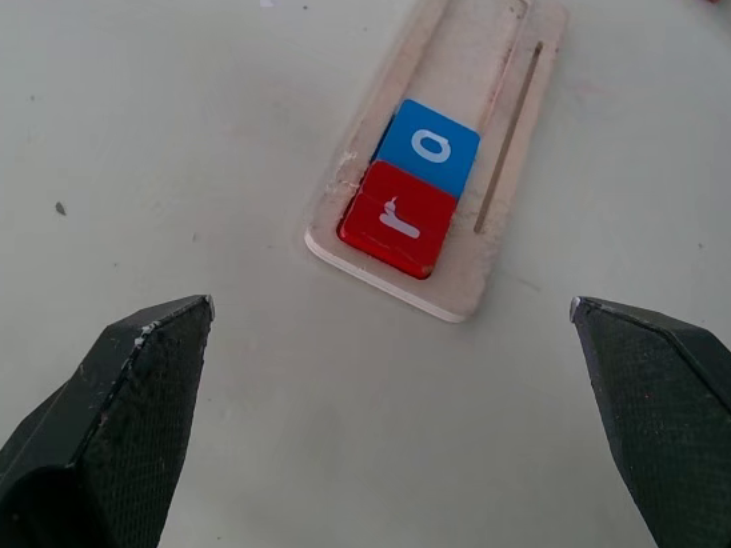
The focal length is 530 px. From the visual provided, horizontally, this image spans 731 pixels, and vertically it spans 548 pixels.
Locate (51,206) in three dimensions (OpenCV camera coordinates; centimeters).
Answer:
(-9.0, -2.0, 14.7)

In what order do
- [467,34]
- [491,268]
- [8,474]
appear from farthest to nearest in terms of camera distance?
1. [467,34]
2. [491,268]
3. [8,474]

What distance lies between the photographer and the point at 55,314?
13.5 cm

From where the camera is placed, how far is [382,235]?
16.4 centimetres

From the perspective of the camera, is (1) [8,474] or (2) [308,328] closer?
(1) [8,474]

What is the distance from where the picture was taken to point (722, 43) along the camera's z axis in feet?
0.886

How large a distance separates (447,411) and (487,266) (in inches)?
2.05

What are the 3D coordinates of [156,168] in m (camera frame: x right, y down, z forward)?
(-0.065, -0.033, 0.161)

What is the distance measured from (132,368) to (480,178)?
0.496 feet

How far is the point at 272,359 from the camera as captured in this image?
146 mm

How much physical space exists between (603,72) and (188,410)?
0.745 ft

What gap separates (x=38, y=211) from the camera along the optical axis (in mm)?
145

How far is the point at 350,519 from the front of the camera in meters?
0.132

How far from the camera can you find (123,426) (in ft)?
0.210

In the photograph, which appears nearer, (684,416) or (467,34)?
(684,416)

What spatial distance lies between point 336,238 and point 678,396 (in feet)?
0.363

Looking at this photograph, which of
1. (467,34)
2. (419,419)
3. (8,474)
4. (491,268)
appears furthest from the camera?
(467,34)

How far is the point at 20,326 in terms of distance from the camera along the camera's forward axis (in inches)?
5.18

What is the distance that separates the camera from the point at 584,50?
0.771 ft

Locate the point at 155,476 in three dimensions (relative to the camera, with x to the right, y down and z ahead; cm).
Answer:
(-2.9, 2.8, 7.2)

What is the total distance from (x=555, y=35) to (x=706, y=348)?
0.198 meters

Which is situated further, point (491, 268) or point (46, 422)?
point (491, 268)

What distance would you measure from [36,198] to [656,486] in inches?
6.37
